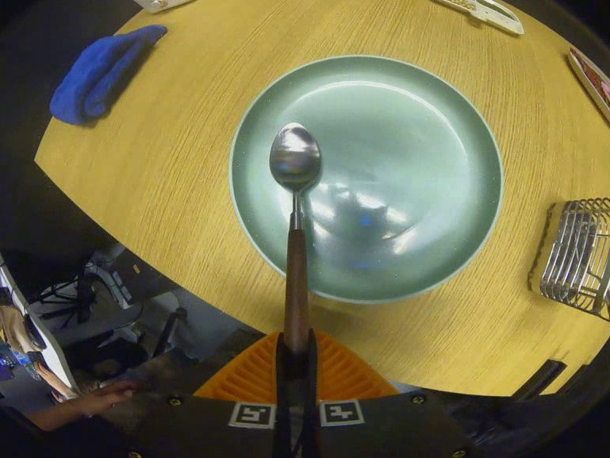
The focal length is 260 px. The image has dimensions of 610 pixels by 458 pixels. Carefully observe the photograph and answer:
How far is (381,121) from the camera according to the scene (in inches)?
7.65

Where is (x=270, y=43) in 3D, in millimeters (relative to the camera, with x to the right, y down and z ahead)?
(-34, -240, 218)

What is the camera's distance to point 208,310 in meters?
1.061

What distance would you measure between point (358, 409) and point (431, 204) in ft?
0.570

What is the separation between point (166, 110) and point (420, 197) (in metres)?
0.284

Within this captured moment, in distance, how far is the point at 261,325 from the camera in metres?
0.219

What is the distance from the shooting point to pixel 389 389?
3.05 inches

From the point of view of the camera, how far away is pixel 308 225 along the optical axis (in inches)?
8.05

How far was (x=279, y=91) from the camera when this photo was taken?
0.188 meters

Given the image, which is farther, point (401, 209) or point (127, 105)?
point (127, 105)

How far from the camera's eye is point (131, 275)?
27.42 inches

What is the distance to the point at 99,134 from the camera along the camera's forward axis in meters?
0.265

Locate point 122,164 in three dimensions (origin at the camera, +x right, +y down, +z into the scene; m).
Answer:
(-0.222, -0.092, 0.253)

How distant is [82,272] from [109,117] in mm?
1214

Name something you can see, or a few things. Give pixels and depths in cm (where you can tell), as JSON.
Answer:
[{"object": "wire cutlery holder", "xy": [587, 254]}, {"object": "round green plate", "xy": [451, 254], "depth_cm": 17.4}, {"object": "wooden-handled steel spoon", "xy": [294, 166], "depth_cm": 19.7}, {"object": "wooden counter", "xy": [174, 175], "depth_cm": 23.7}]

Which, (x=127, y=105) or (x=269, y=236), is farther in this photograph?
(x=127, y=105)

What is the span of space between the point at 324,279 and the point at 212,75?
272 millimetres

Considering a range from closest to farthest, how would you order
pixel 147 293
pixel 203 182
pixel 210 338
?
pixel 203 182
pixel 147 293
pixel 210 338
